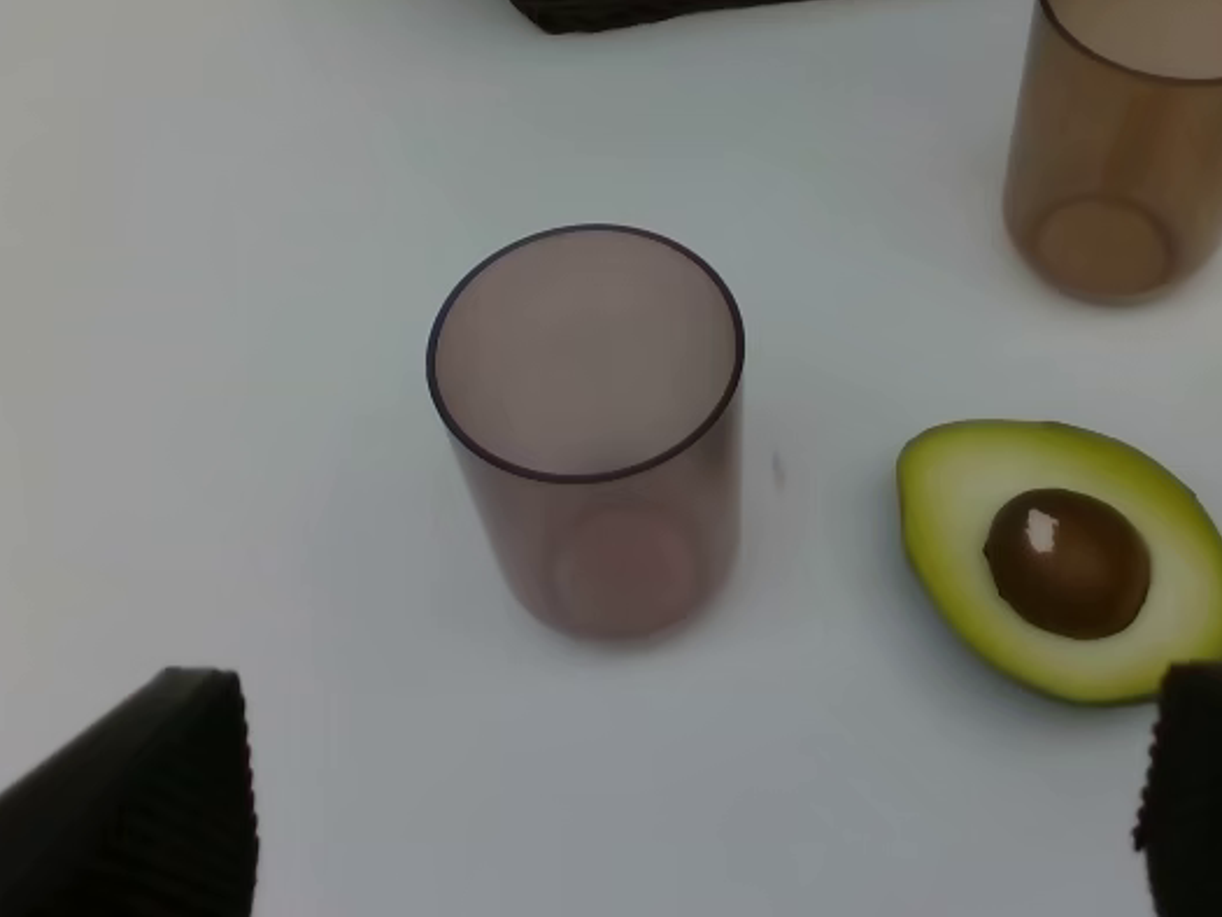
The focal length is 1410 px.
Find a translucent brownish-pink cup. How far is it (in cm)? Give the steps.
Position in the image: (585, 352)
Opposite edges: (586, 226), (586, 636)
Size in the image = 636 - 226 = 410 px
Actual size ~ 10.9 cm
Distance from the camera = focal length * actual size / size in the image = 1410 * 10.9 / 410 = 37.5 cm
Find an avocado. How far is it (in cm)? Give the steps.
Position in the image: (1064, 555)
Opposite edges: (1069, 427), (1069, 699)
Size in the image = 699 - 427 = 272 px
Actual size ~ 7.2 cm
Distance from the camera = focal length * actual size / size in the image = 1410 * 7.2 / 272 = 37.3 cm
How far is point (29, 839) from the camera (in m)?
0.084
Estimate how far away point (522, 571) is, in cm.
35.8
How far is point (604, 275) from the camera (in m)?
0.352
